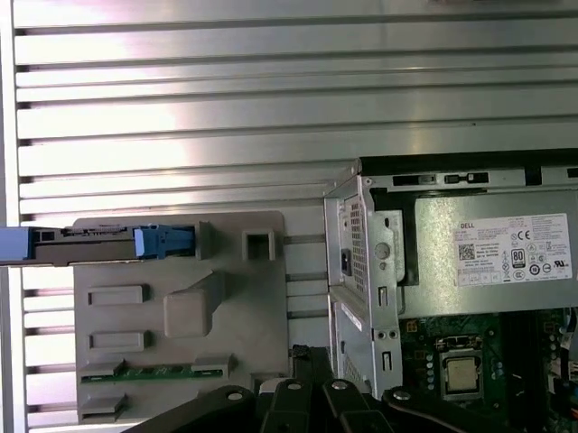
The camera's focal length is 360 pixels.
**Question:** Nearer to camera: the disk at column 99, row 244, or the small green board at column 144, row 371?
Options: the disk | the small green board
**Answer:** the disk

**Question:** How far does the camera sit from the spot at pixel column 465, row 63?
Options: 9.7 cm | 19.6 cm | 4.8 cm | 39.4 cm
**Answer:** 39.4 cm

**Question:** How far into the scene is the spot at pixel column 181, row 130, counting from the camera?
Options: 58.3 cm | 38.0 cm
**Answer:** 38.0 cm

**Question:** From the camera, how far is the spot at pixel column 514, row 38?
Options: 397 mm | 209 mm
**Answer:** 397 mm

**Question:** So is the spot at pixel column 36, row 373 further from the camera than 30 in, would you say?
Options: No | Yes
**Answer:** No

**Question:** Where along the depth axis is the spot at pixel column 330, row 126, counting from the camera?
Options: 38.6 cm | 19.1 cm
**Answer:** 38.6 cm

